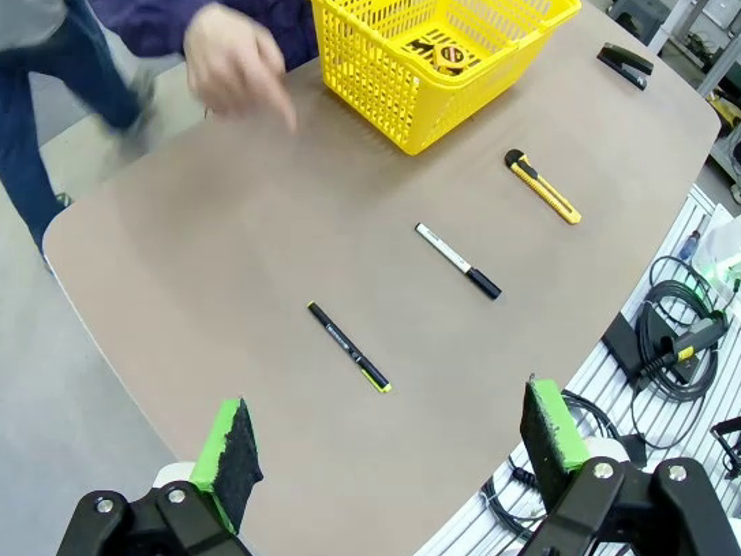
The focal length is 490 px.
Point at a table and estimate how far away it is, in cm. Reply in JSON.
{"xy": [234, 211], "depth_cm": 61.2}
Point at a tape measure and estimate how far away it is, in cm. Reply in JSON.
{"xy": [445, 51], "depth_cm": 77.8}
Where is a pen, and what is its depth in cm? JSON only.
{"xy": [345, 347], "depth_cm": 54.6}
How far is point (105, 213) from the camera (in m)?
0.588
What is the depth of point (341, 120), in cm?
69.7
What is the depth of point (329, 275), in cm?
58.9
